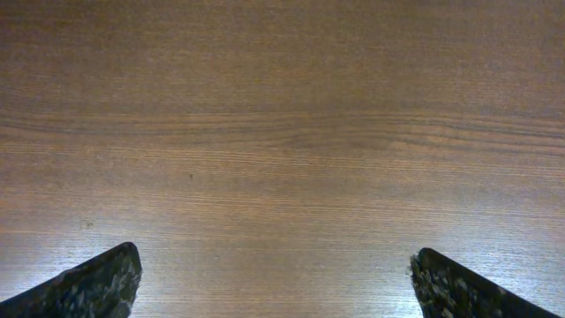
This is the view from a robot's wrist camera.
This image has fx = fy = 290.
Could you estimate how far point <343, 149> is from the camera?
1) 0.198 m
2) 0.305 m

2

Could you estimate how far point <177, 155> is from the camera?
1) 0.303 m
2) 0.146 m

1

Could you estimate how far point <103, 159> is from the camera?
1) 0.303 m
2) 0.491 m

1

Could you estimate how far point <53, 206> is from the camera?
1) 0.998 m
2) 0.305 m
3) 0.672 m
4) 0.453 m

2

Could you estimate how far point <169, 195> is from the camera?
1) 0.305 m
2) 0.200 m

1

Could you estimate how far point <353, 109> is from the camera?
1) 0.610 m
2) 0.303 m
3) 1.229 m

2

